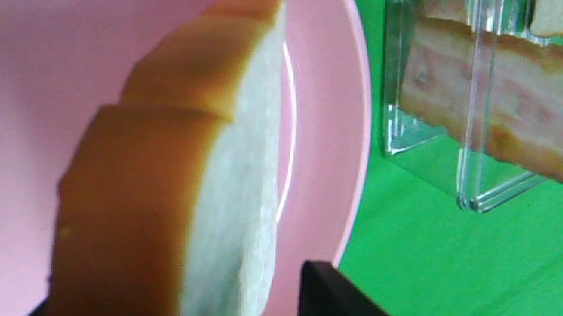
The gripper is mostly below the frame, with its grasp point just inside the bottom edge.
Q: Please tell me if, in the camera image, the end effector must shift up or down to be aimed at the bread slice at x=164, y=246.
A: up
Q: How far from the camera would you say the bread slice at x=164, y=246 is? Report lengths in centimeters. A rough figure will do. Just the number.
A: 7
